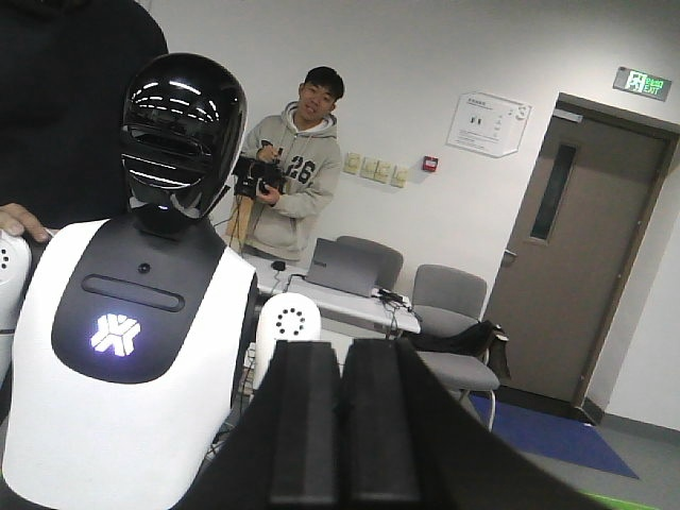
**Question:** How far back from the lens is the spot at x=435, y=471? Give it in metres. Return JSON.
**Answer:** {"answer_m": 0.08}

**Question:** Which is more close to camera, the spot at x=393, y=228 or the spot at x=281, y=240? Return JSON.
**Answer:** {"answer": "spot at x=281, y=240"}

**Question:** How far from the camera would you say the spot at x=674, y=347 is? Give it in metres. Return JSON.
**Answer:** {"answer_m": 3.62}

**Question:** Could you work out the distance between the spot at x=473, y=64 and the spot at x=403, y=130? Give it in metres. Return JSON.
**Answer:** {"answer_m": 0.61}

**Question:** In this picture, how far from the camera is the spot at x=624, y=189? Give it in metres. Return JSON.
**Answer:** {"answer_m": 3.79}

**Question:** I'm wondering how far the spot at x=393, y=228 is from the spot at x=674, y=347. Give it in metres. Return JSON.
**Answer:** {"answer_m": 2.11}

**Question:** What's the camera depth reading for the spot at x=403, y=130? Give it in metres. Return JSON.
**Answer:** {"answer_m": 3.43}

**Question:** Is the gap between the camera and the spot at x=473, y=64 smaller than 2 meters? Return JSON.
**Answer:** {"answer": false}

